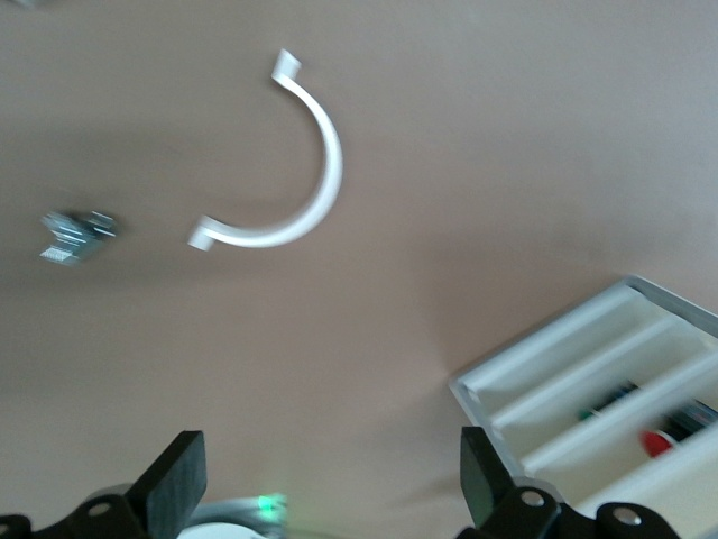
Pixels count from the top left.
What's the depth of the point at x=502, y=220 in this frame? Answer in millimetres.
Roughly 498 millimeters

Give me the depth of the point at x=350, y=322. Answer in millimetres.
Roughly 512 millimeters

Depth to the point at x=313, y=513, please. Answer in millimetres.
Roughly 638 millimeters

